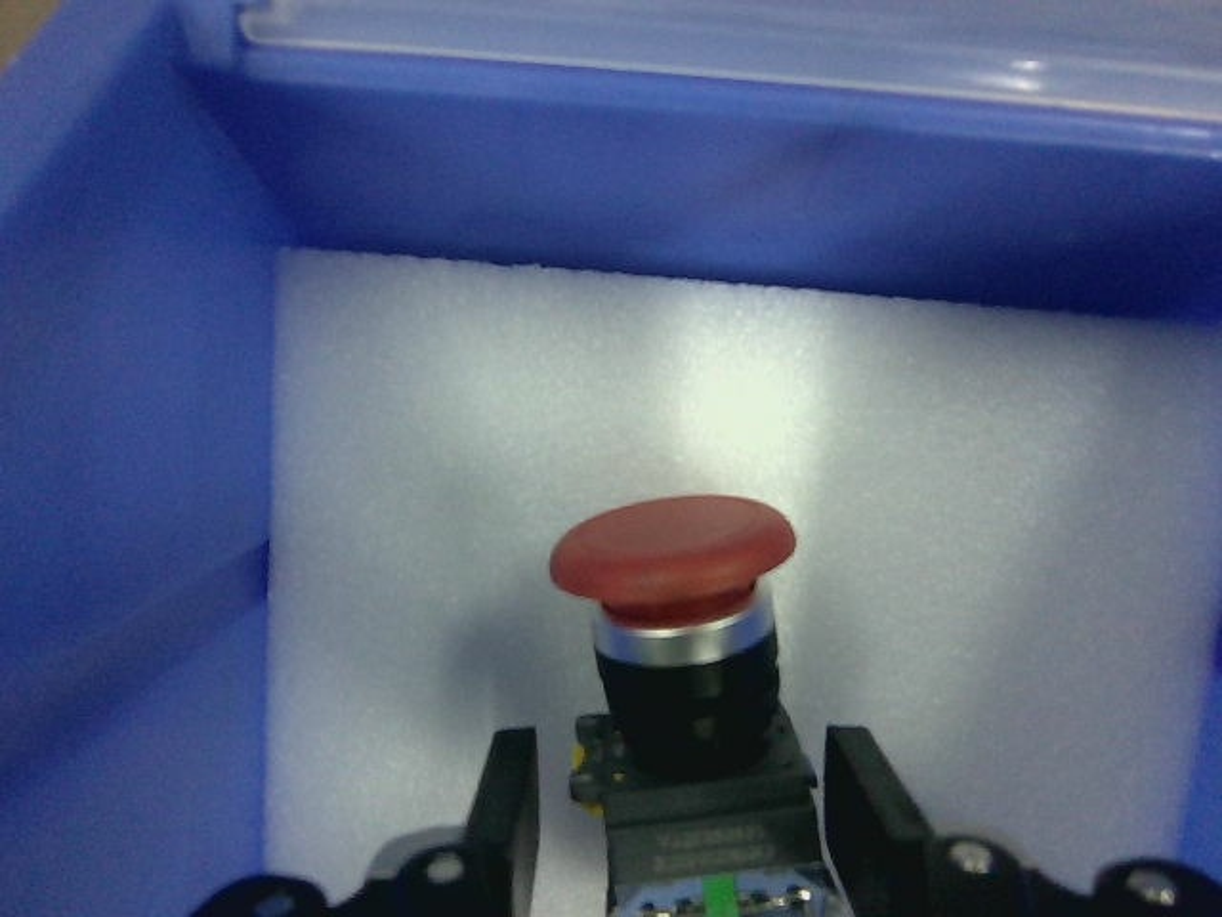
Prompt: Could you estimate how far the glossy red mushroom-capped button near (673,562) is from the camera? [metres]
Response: Approximately 0.132 metres

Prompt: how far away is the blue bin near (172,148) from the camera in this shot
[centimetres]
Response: Approximately 11.5 centimetres

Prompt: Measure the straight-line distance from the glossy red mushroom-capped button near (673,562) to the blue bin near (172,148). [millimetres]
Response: Approximately 88 millimetres

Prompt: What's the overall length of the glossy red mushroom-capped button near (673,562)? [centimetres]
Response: Approximately 3.8 centimetres

